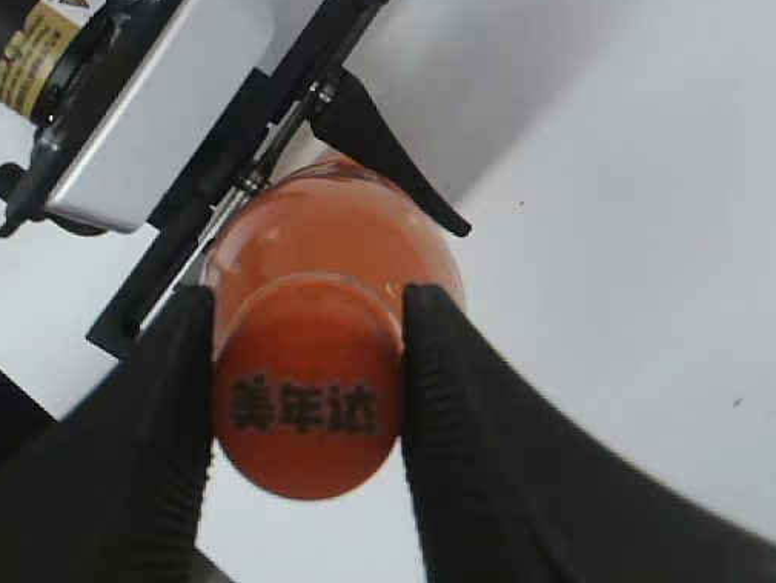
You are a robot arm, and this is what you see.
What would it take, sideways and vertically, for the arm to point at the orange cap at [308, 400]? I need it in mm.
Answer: 1 millimetre left; 1 millimetre down
